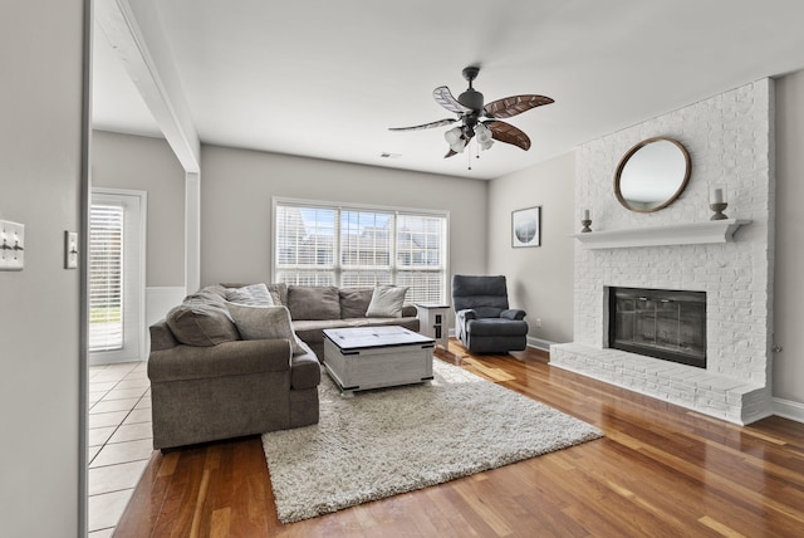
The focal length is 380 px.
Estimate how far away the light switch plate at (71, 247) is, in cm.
112.7
